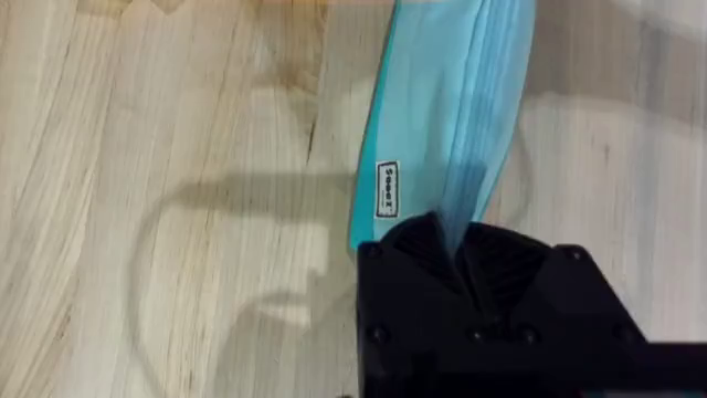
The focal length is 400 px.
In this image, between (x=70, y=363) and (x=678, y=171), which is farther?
(x=678, y=171)

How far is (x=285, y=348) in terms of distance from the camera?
0.26 metres

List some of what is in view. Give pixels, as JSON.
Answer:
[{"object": "bag", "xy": [441, 100]}]

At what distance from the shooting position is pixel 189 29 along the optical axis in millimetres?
278

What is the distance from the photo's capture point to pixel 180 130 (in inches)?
10.71

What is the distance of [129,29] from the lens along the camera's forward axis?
276 mm

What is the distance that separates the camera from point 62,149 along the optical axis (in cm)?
26.6

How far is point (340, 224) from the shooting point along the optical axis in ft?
0.90

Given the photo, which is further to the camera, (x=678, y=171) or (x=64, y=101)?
(x=678, y=171)

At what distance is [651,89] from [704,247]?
11.9 cm

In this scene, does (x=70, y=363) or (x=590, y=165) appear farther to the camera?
(x=590, y=165)

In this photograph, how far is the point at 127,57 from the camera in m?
0.27

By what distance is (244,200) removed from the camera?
0.888 ft

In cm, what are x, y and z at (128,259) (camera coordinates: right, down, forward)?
(-14.5, 3.7, 26.3)

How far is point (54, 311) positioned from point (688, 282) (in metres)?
0.43

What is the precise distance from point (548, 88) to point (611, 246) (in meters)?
0.12

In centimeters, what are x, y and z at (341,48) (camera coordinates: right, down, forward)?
(-0.7, -10.9, 28.4)

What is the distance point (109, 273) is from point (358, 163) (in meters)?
0.18
